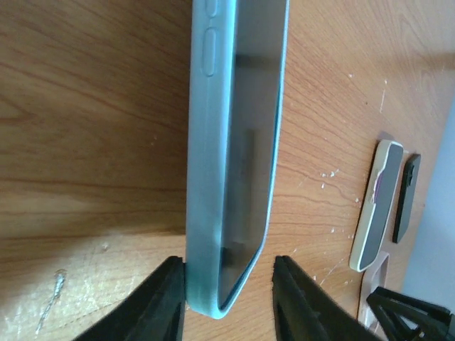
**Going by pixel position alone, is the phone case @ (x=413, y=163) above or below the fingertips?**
above

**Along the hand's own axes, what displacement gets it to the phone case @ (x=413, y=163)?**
right: 11.2in / down: 3.7in / forward: 12.6in

